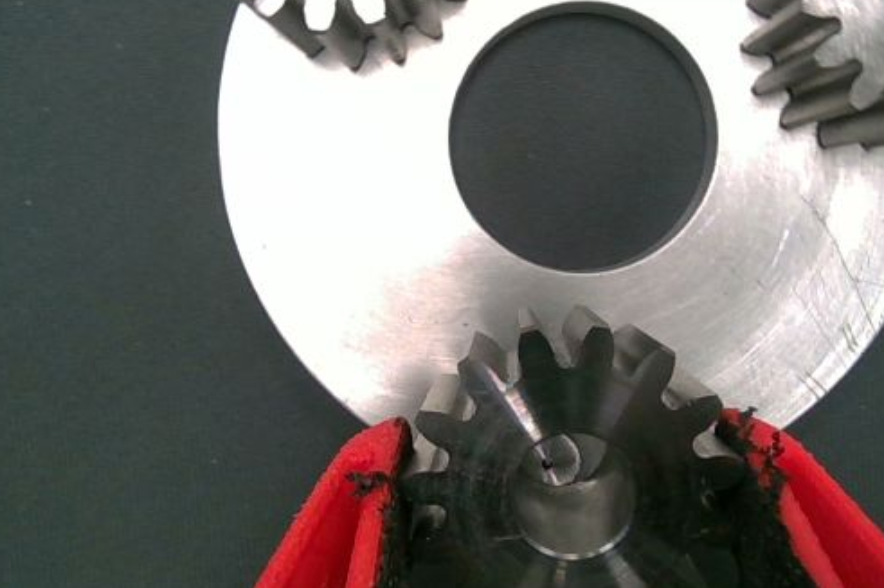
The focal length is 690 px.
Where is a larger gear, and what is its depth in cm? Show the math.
Position in the image: (584, 472)
Opposite edges: (439, 539), (712, 426)
Size in pixels = √((712 - 439)² + (539 - 426)²) = 295 px
Physical size ≈ 3.7 cm
Distance = focal length × physical size / size in pixels = 690 × 3.7 / 295 = 8.7 cm
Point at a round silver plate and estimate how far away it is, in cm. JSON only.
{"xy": [377, 274], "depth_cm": 13.4}
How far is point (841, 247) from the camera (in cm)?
13.8
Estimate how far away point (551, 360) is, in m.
0.084
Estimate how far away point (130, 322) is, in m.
0.141
